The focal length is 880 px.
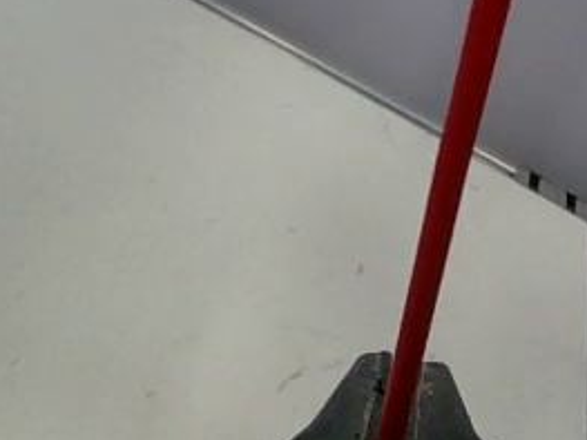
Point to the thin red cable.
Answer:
[465, 117]

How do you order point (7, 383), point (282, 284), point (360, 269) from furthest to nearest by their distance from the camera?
point (360, 269), point (282, 284), point (7, 383)

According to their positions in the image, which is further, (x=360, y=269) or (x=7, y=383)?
(x=360, y=269)

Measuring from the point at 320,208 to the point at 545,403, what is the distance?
0.145 metres

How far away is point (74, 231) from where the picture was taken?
365 mm

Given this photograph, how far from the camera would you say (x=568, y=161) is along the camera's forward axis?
1.967 feet

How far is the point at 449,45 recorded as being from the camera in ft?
1.887

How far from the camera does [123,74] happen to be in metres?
0.453

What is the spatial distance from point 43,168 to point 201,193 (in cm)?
6.8

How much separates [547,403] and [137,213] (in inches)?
8.09

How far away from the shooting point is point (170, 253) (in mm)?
377

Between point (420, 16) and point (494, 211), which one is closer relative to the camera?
point (494, 211)

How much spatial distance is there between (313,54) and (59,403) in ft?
1.162

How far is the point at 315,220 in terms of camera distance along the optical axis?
1.410 feet

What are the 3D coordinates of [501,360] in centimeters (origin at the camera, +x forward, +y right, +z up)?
(40.9, 9.9, -6.7)

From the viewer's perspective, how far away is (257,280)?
15.16 inches

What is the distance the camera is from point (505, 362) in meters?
0.410

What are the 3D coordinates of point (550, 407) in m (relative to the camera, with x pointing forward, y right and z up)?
(0.399, 0.121, -0.089)
